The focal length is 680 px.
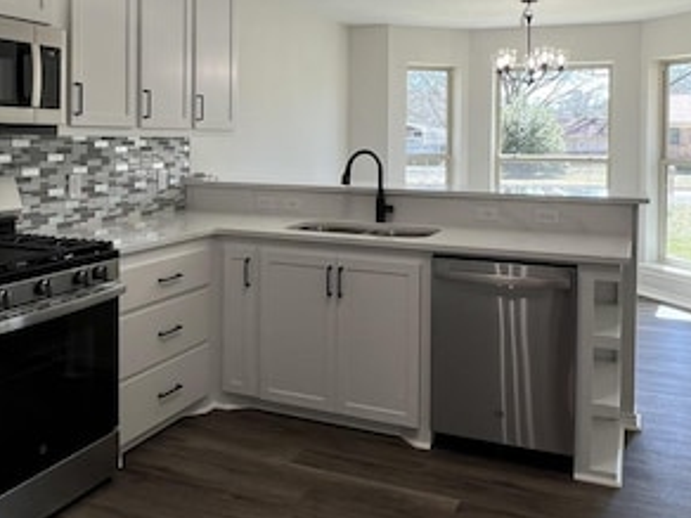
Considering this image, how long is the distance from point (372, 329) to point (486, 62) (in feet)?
14.9

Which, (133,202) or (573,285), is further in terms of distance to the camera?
(133,202)

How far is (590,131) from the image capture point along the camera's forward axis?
262 inches

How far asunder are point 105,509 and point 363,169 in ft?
15.7

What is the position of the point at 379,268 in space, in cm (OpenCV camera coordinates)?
(16, 2, 314)

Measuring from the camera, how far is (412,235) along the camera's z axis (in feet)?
11.5

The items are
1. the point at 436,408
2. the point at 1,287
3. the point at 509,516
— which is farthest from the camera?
the point at 436,408

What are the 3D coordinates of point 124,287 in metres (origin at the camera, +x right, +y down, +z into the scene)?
(-0.91, 0.10, 2.87)

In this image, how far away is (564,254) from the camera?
2.79 meters

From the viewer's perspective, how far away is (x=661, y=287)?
621cm

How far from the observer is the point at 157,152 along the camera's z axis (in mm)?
4003

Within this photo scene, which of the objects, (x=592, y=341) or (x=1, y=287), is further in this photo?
(x=592, y=341)

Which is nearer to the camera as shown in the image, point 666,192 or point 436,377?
point 436,377

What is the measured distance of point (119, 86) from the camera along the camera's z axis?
10.5 ft

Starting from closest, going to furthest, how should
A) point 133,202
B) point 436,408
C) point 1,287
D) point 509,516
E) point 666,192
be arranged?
point 1,287, point 509,516, point 436,408, point 133,202, point 666,192

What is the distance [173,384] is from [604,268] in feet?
6.53

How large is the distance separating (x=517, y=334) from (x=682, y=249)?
3876mm

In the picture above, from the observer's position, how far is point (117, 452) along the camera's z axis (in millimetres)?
2887

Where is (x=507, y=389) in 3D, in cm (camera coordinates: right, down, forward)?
(69, 53, 300)

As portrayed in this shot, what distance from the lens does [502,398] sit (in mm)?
3024

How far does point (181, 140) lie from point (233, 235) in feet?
3.66

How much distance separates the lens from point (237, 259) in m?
3.45

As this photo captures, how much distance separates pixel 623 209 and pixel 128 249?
2.28 metres
